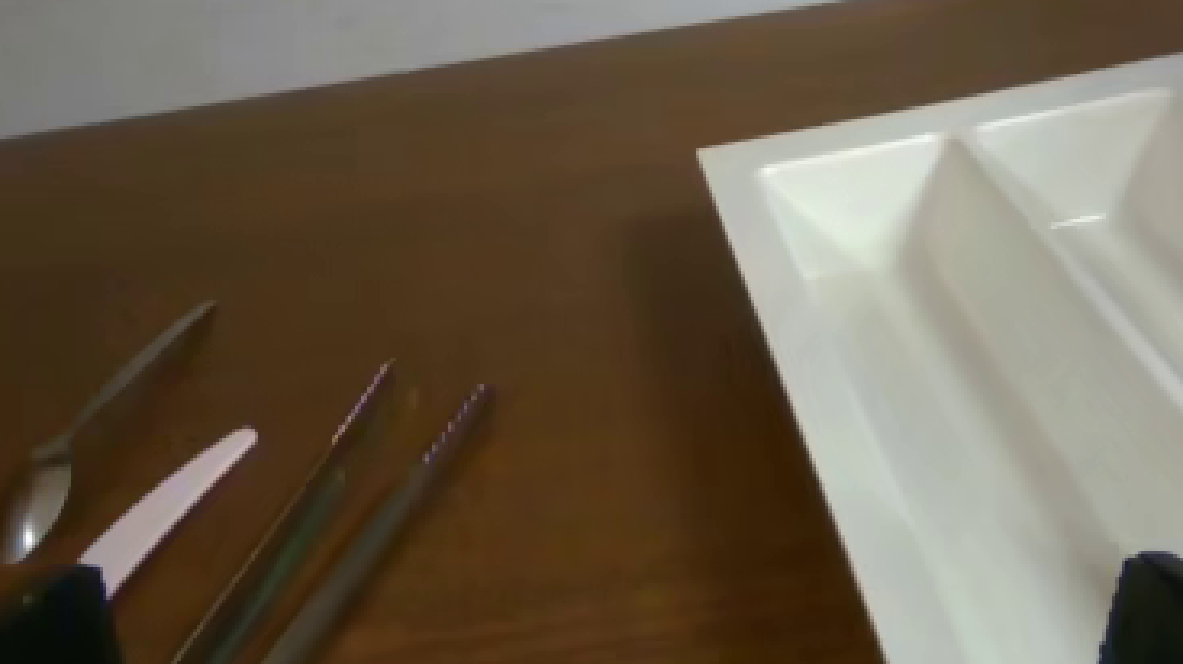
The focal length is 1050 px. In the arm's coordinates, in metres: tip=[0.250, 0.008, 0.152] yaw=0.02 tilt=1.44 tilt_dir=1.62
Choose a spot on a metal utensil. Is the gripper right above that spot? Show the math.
Metal utensil: at (40, 494)
Where the gripper would land: below the picture
Error right in the picture ≈ -0.227 m
Error up in the picture ≈ 0.189 m
Picture right, in the arm's axes = (cos(yaw), sin(yaw)) = (cos(0.02), sin(0.02)) = (1.000, 0.020)
Picture up, in the arm's axes = (-sin(yaw), cos(yaw)) = (-0.020, 1.000)
Move = error right × picture right + error up × picture up = -0.227 × (1.000, 0.020) + 0.189 × (-0.020, 1.000) = (-0.231, 0.184) m
Goal = tip + move = (0.250, 0.008) + (-0.231, 0.184) = (0.019, 0.192) m
Length of the move = √((-0.231)² + 0.184²) = 0.295 m
Lined up (within 0.02 m)? 0.295 ≥ 0.02, so no
